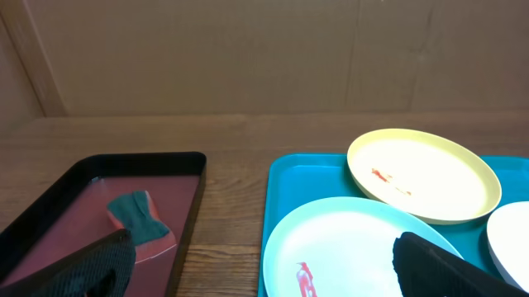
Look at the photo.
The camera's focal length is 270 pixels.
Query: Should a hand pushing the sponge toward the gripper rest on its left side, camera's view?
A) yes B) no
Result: A) yes
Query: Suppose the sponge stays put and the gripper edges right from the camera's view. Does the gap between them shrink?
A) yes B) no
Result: B) no
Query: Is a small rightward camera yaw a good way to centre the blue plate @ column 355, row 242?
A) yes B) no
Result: A) yes
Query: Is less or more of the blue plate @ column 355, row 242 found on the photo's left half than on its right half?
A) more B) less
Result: B) less
